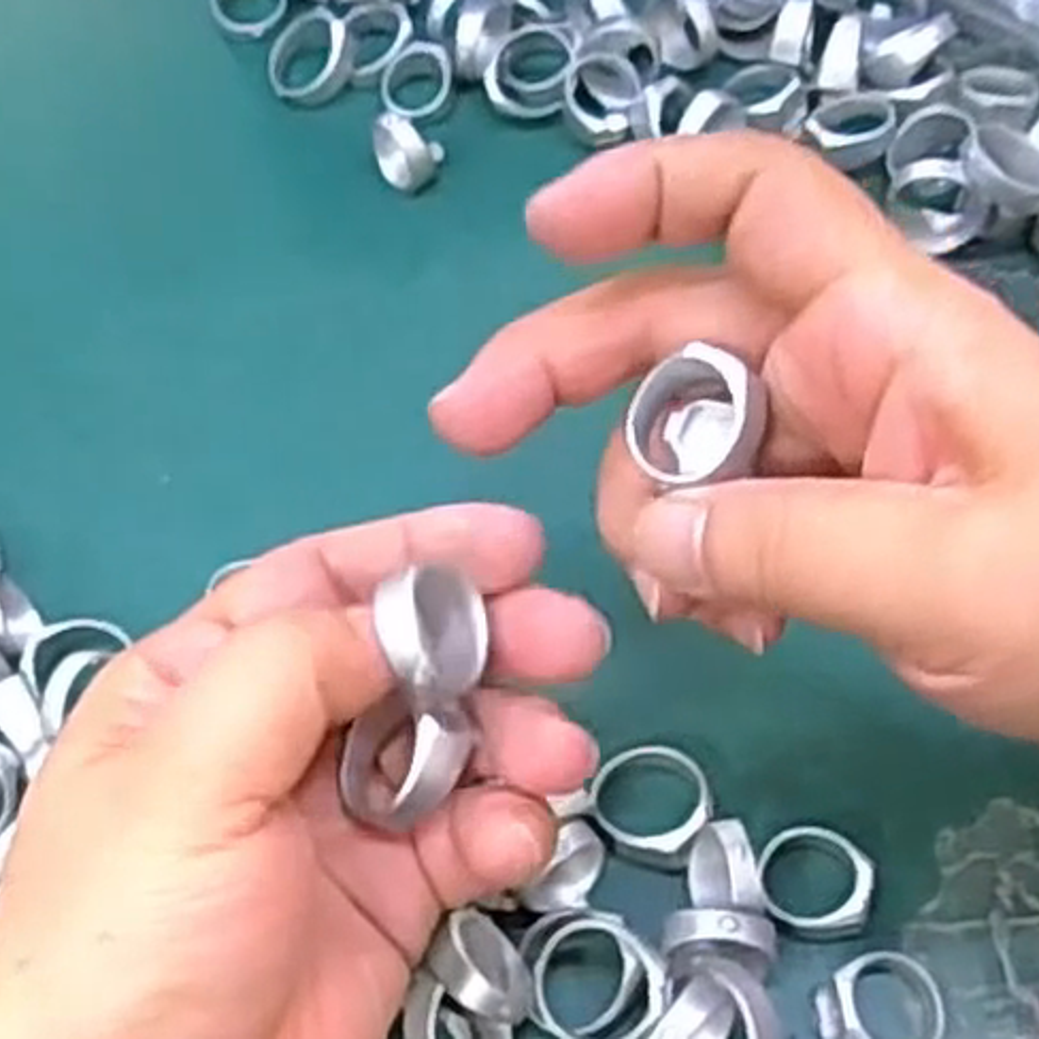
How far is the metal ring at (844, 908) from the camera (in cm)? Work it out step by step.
Opposite edges: (761, 881), (876, 881)
Physical size ~ 2.4 cm
Size in the image = 876 - 761 = 115 px
Focal length ~ 1450 px
Distance from the camera = focal length * physical size / size in the image = 1450 * 2.4 / 115 = 30.3 cm
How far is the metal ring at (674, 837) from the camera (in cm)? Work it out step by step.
Opposite edges: (590, 805), (713, 805)
Physical size ~ 2.6 cm
Size in the image = 713 - 590 = 123 px
Distance from the camera = focal length * physical size / size in the image = 1450 * 2.6 / 123 = 30.7 cm
